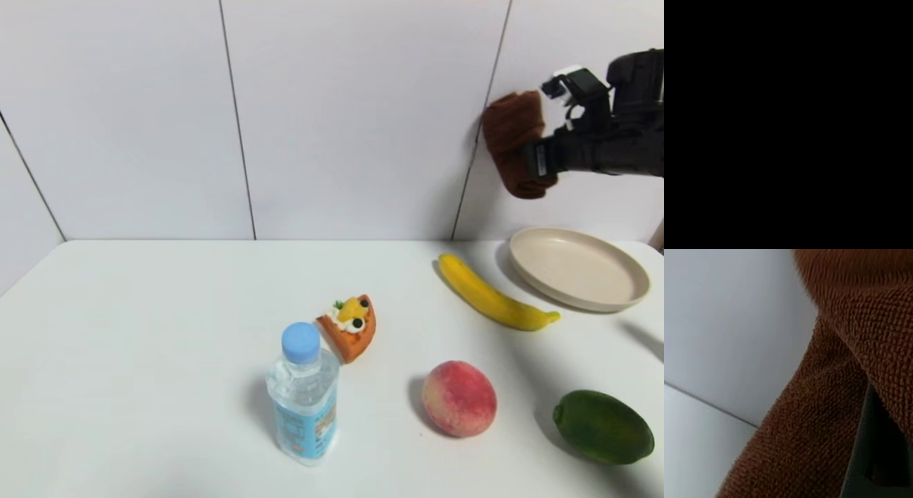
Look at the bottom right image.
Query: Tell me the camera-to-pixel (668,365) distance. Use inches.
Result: 15.3 inches
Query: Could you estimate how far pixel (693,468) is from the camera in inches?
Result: 14.2 inches
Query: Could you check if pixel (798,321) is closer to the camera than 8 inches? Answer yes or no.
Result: no
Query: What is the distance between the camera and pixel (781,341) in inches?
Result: 14.0 inches
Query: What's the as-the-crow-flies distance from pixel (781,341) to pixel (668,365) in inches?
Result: 3.9 inches
